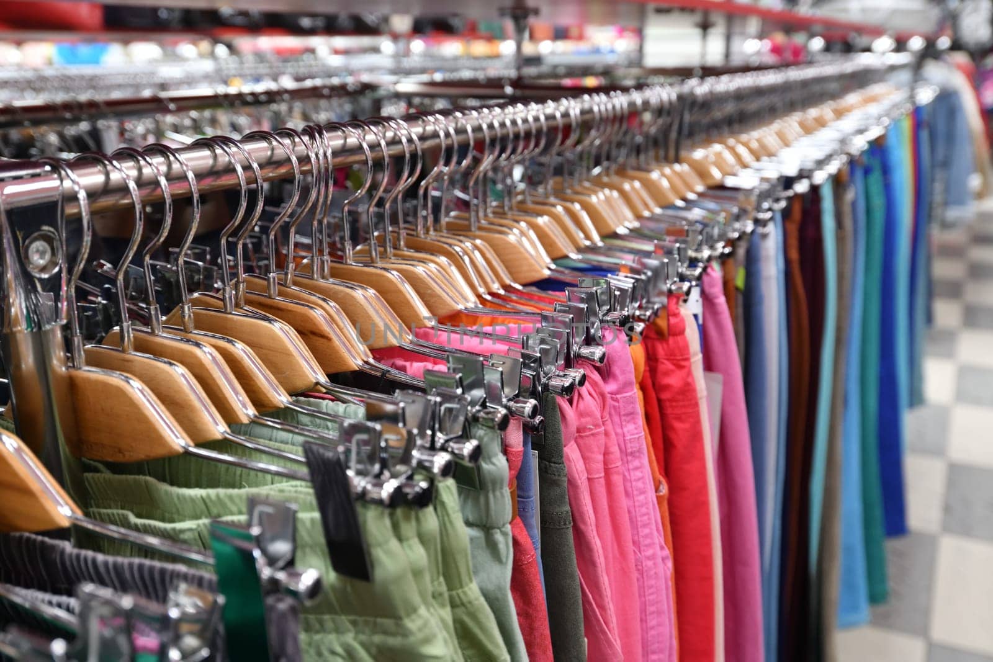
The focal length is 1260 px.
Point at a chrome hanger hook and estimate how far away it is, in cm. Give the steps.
Pixel: (156, 238)
Endpoints: (150, 157), (158, 334)
Span in the image = sqrt((158 - 150)**2 + (334 - 157)**2) = 177 px
Actual span ~ 10.0 cm
Distance from the camera = focal length * actual span / span in the image = 1260 * 10.0 / 177 = 71.2 cm
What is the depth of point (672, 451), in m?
0.949
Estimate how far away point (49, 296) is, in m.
0.655
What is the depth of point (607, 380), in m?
0.835
